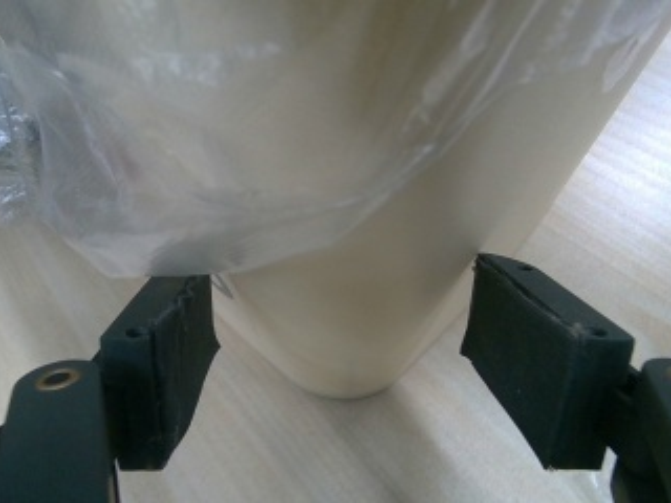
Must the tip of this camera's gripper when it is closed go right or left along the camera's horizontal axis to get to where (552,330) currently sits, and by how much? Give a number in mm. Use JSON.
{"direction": "right", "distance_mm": 34}

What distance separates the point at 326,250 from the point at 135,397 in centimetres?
3.6

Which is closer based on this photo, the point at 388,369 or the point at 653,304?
the point at 388,369

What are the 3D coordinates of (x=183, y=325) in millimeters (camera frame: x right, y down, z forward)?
(-26, 13, 76)

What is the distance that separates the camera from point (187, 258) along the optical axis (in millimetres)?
79

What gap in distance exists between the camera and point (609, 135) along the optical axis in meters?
0.205

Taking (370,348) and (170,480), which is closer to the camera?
(370,348)

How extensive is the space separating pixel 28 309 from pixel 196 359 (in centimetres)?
11.7

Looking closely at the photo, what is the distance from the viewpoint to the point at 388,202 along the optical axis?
6.7 centimetres

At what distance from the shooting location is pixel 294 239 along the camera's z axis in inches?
2.78

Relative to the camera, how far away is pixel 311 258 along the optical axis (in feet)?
0.246

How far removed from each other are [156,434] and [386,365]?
0.061 m

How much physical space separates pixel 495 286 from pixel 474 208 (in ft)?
0.059

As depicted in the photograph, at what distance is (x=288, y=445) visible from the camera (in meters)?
0.135

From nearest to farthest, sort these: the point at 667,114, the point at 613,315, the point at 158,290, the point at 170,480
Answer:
the point at 158,290
the point at 170,480
the point at 613,315
the point at 667,114

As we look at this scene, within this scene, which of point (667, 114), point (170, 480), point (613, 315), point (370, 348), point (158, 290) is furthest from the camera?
point (667, 114)

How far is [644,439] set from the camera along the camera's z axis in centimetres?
6.4

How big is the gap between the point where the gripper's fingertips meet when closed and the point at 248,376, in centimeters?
5.5

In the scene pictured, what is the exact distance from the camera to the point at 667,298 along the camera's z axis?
0.161 meters

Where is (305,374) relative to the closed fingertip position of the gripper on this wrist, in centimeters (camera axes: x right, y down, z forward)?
(-0.8, 2.7, 1.3)

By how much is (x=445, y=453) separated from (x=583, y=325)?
3.07 inches

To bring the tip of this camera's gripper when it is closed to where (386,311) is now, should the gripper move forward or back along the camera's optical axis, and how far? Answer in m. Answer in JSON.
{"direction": "back", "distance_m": 0.022}

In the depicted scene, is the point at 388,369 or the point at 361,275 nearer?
the point at 361,275

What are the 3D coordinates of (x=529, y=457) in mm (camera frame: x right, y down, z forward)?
(54, 58, 133)

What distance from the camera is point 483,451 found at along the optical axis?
134 mm

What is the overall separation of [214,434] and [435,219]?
101 millimetres

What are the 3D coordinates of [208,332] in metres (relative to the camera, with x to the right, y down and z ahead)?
(-0.026, 0.016, 0.090)
